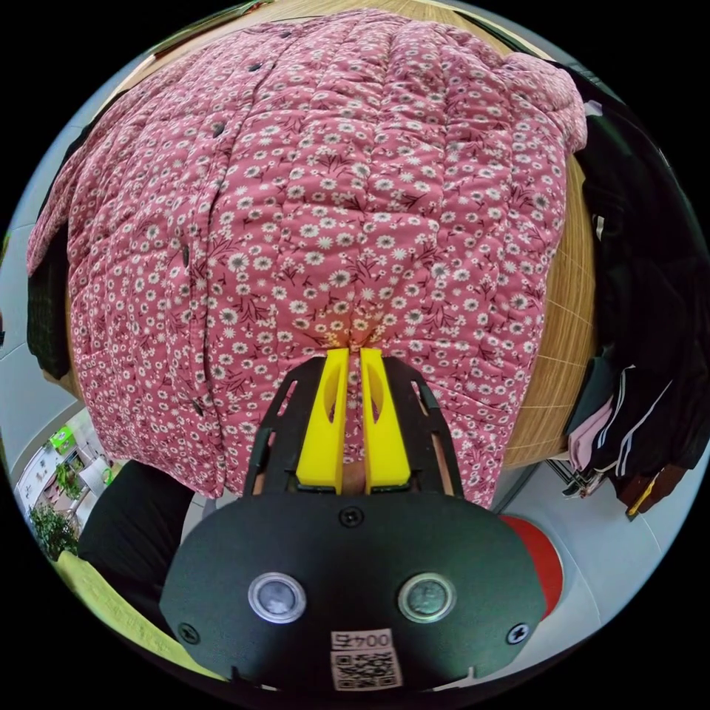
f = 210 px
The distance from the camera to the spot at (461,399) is 158 mm.
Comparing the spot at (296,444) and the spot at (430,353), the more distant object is the spot at (430,353).
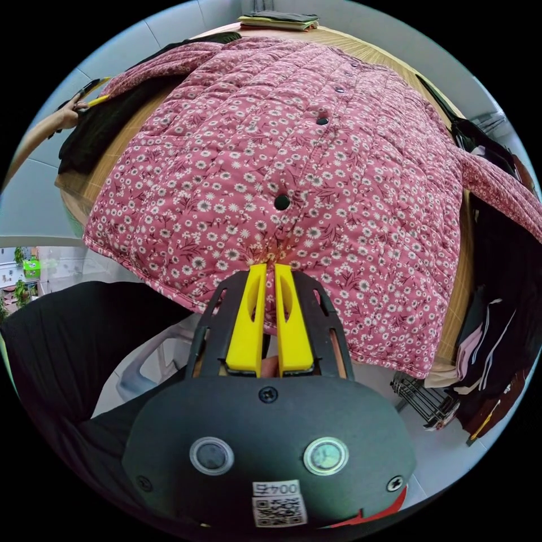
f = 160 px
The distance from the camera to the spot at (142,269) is 148 mm.
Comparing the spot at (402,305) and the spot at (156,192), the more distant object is the spot at (402,305).
